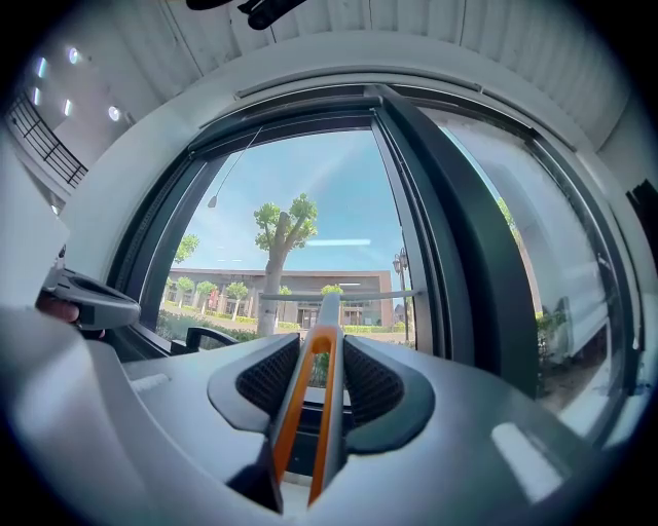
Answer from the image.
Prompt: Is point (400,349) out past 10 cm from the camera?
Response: No.

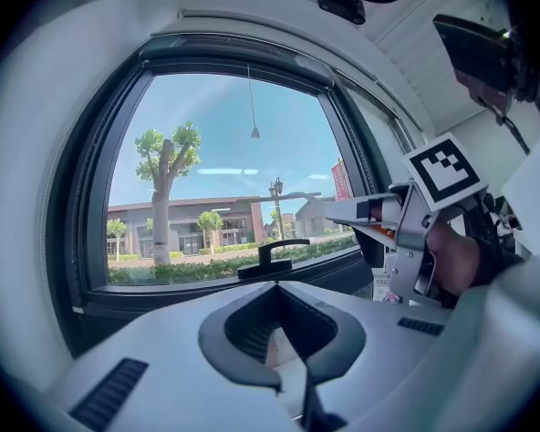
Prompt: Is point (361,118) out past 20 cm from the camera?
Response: Yes.

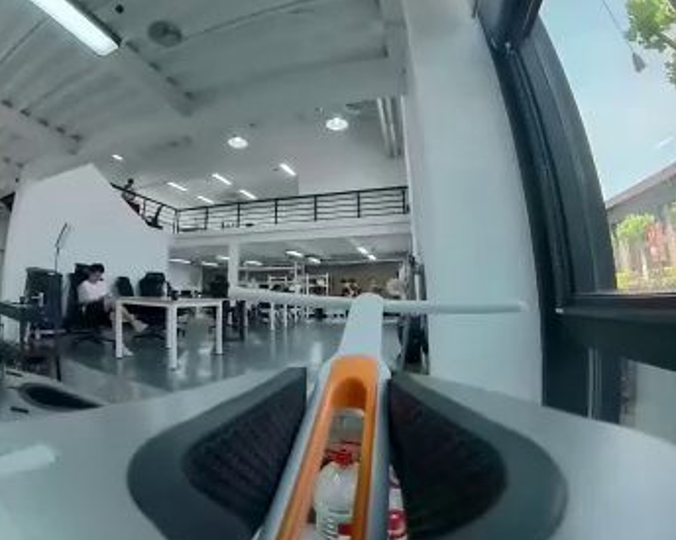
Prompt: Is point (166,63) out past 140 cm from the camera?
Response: Yes.

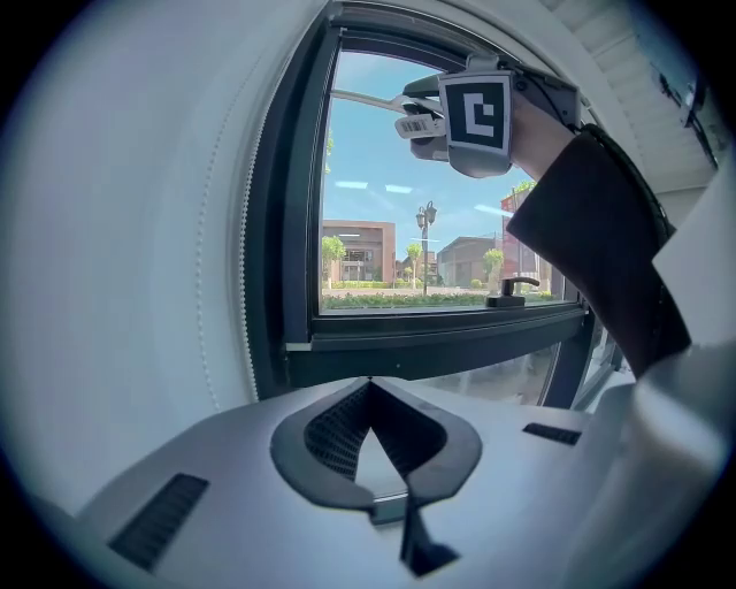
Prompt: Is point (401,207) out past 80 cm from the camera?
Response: No.

